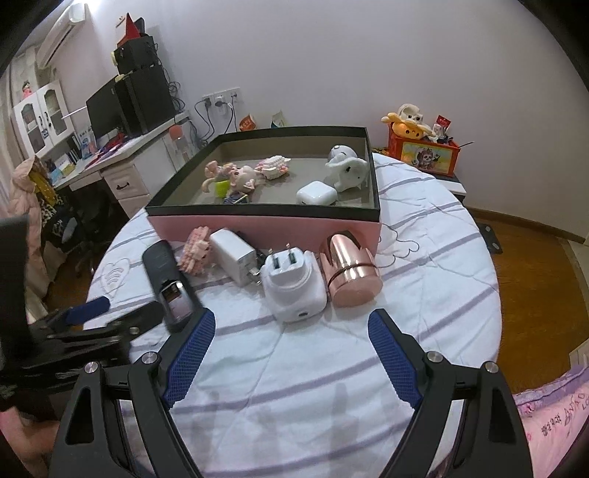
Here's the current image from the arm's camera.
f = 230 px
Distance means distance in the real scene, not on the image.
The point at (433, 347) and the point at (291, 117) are 120.2 centimetres apart.
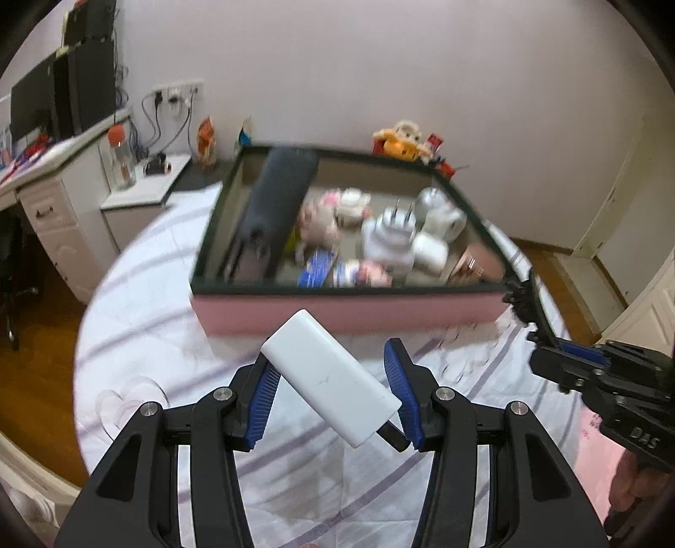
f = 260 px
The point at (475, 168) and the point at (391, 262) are 139.5 centimetres apart.
